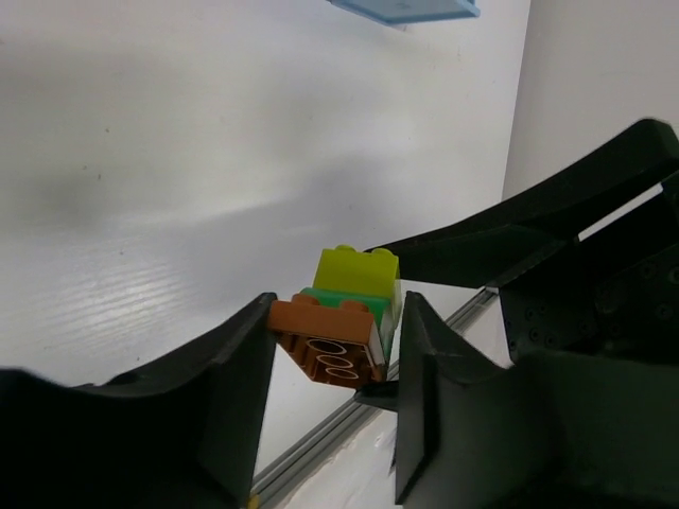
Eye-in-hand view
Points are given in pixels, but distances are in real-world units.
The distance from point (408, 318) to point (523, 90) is 695 mm.
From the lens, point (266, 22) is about 239 mm away.
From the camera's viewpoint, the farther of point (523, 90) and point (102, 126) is point (523, 90).
